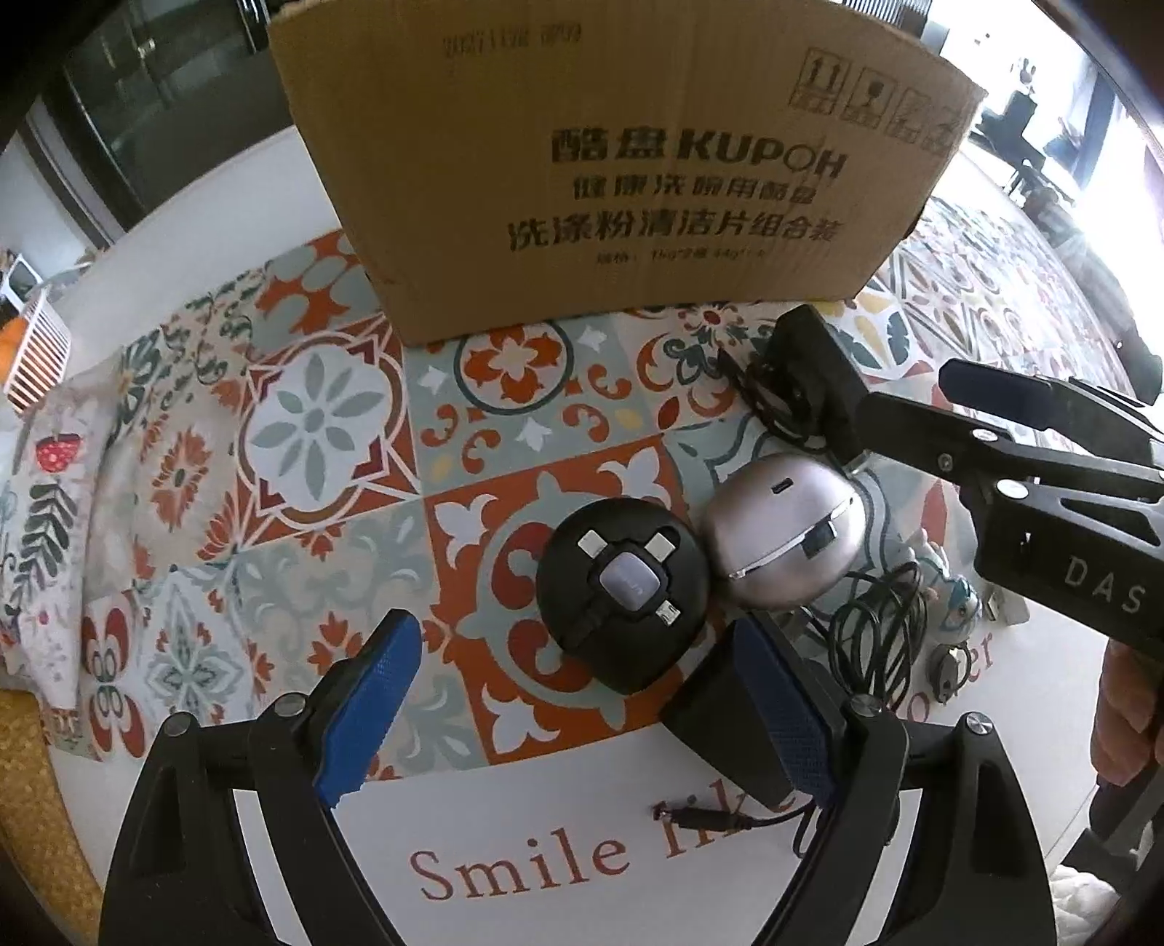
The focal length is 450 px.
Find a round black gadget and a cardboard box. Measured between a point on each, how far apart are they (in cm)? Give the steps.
Round black gadget: pixel (621, 590), depth ~ 12.2 cm
Cardboard box: pixel (619, 168), depth ~ 10.7 cm
Difference across the image ~ 12.4 cm
Depth difference = 12.2 - 10.7 = 1.5 cm
Distance = sqrt(difference across the image**2 + depth difference**2) = sqrt(12.4**2 + 1.5**2) = 12.5 cm
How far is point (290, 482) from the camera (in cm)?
15.9
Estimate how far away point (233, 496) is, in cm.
15.7
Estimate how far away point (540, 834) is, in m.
0.121
